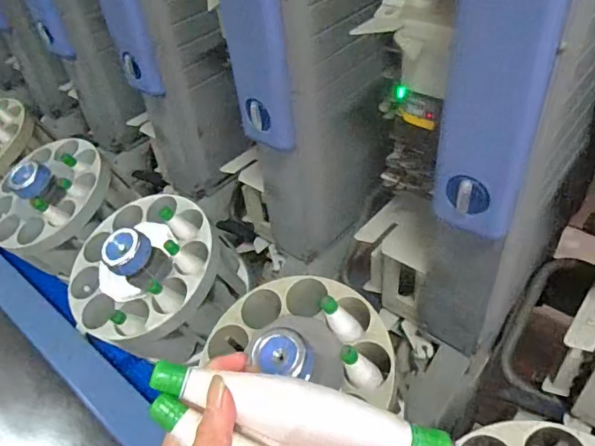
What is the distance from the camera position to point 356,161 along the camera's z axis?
2.700 feet

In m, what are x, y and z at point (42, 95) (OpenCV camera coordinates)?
(-0.698, -0.349, 1.320)

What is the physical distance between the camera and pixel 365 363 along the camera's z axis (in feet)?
1.920

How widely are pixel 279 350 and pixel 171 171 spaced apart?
608 millimetres

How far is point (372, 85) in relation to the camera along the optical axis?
746mm

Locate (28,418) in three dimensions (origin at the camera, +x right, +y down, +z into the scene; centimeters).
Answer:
(-78.2, 56.9, 140.0)

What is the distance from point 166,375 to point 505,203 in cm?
37.9

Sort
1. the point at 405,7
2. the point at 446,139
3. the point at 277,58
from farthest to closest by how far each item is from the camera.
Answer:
the point at 277,58
the point at 405,7
the point at 446,139

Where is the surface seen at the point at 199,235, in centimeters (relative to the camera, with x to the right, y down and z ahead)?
(-15.6, 1.9, 76.4)

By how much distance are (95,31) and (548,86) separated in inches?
36.95

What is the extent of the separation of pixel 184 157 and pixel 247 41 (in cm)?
43.4

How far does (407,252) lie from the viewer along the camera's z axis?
2.429 ft

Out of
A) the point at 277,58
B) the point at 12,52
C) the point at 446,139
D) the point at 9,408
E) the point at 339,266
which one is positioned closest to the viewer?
the point at 446,139

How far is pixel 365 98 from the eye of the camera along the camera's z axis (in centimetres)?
75.5

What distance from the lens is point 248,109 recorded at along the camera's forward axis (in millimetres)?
692

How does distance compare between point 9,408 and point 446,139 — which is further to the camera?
point 9,408

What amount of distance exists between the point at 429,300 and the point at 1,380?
136.0 cm

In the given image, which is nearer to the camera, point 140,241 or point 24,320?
point 140,241

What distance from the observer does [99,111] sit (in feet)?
3.964

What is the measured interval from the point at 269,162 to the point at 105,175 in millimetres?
344

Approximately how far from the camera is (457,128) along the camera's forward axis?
0.474 metres

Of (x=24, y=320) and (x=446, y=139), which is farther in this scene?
(x=24, y=320)

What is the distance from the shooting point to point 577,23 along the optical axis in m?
0.396
